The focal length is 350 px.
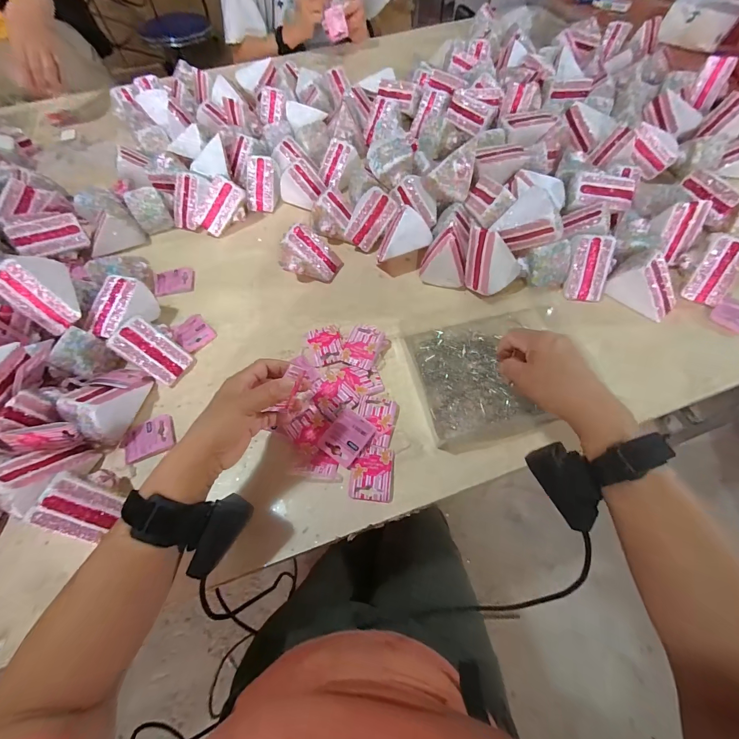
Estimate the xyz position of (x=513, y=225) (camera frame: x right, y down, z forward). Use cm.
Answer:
(19.1, -19.1, 46.3)

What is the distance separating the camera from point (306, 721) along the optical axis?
30.0 cm

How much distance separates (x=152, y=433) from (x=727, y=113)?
3.472 feet

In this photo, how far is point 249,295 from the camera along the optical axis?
53.6 centimetres

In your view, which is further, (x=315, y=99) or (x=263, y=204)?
(x=315, y=99)

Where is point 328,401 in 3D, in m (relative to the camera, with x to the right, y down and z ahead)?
(-0.051, 0.039, 0.434)

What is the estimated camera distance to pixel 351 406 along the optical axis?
0.433 metres

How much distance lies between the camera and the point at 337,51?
969mm

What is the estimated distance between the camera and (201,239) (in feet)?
1.897

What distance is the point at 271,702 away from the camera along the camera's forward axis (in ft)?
1.044

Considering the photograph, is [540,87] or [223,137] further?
[540,87]

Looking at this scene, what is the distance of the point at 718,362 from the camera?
18.18 inches

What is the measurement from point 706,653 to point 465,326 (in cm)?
36.8

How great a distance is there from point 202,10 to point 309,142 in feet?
4.916

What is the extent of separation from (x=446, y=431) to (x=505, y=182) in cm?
41.7

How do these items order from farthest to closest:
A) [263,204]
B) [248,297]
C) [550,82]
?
1. [550,82]
2. [263,204]
3. [248,297]

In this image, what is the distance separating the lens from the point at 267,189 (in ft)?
1.974

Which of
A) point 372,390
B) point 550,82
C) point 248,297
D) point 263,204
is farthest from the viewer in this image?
point 550,82

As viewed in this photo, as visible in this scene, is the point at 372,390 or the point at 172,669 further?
the point at 172,669

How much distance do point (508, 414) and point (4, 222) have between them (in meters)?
0.746

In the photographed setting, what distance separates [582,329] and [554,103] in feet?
1.584

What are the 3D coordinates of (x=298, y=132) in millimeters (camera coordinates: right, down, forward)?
(-132, -438, 647)

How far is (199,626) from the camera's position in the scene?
82.9cm
